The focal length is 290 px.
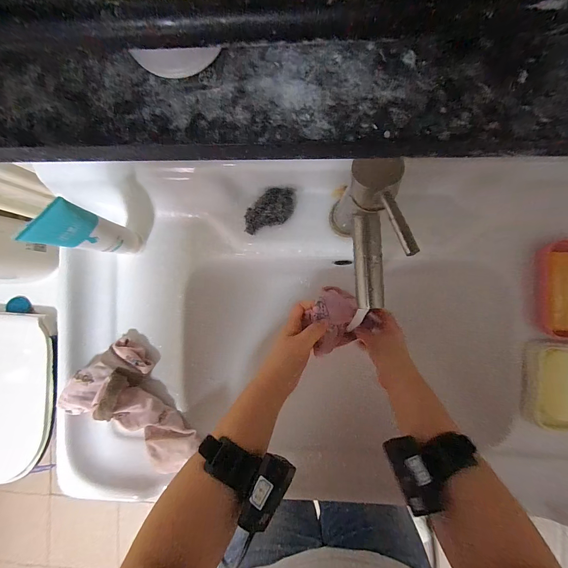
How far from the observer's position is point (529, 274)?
0.406 meters

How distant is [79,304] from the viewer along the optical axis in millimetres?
421

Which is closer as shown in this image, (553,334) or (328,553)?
(553,334)

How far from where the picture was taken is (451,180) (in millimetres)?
406

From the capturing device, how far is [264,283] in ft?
1.584

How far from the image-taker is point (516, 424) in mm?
407

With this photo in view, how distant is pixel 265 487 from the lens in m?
0.300

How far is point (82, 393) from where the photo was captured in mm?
393

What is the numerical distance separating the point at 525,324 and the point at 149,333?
0.549m

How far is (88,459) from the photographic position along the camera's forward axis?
0.416m

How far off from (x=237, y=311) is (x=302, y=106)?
1.296ft

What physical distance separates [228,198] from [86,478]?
44.2 centimetres

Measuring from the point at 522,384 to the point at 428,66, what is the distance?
46.1 centimetres

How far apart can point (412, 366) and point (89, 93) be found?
0.437 meters

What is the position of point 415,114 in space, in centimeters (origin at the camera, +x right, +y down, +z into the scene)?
(5.4, -7.0, 12.0)

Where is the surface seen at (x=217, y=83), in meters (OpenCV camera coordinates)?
(-0.029, -0.086, 0.126)

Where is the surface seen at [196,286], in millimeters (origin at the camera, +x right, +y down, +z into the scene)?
(-135, 4, 451)

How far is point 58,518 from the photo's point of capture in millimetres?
1320

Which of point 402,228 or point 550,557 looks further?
point 550,557

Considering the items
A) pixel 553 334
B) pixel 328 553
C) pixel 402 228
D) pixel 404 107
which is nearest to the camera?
pixel 404 107

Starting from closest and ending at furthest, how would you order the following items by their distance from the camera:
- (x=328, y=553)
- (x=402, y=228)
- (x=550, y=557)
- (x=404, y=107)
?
1. (x=404, y=107)
2. (x=402, y=228)
3. (x=550, y=557)
4. (x=328, y=553)

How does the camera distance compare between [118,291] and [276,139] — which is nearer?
[276,139]

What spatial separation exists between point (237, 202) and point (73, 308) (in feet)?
0.913
